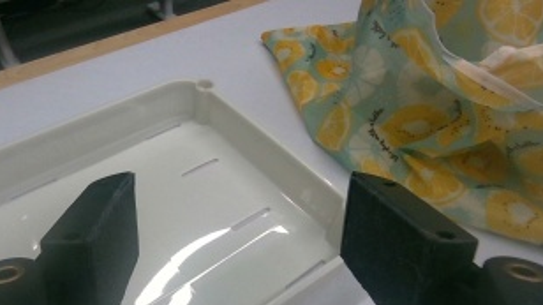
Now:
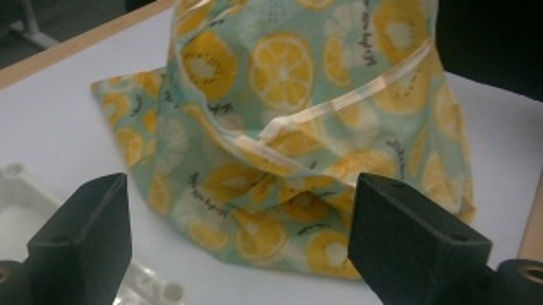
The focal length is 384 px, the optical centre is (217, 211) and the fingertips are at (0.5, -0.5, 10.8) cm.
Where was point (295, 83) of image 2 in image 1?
[525, 19]
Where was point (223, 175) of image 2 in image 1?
[407, 116]
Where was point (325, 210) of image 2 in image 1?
[502, 173]
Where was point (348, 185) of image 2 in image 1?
out of view
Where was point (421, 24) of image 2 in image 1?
out of view
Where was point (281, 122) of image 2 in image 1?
[510, 50]
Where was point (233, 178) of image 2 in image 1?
[416, 122]
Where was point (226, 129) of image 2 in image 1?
[448, 51]
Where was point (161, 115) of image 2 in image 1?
[362, 45]
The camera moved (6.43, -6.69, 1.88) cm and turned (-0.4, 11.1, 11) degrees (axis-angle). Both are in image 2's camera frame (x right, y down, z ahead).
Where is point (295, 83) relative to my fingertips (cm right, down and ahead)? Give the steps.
In image 1: (525, 19)
Lens distortion: small
Without the rotation = (525, 19) rotated by (0.4, -11.1, -11) degrees = (383, -5)
Parallax in x = 383 - 295 = 88 px
Pixels from centre = 383 - 217 = 166 px
Depth = (focal length * move right - pixels from centre * move ahead) / parallax = (384 * 6.43 - 166 * 1.88) / 88 = (2469.12 - 312.08) / 88 = 2157.04 / 88 = 24.5 cm
Right of the camera = (x - centre x) * depth / focal length = (295 - 217) * 24.5 / 384 = 5.0 cm
Down from the camera = (y - centre y) * depth / focal length = (83 - 211) * 24.5 / 384 = -8.2 cm
Offset = (right, down, depth) - fingertips = (5.0, -8.2, 24.5) - (0.5, -0.5, 10.8) = (4.5, -7.7, 13.7) cm
Is that point where the fingertips would close? no
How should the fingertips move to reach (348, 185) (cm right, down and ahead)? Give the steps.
In image 1: out of view, so can't triangulate
Depth by eye ≈ 23.0 cm
Right of the camera = (x - centre x) * depth / focal length = (348 - 217) * 23.0 / 384 = 7.8 cm
Down from the camera = (y - centre y) * depth / focal length = (185 - 211) * 23.0 / 384 = -1.6 cm
Offset = (right, down, depth) - fingertips = (7.8, -1.6, 23.0) - (0.5, -0.5, 10.8) = (7.3, -1.1, 12.2) cm
Is that point where the fingertips would close? no
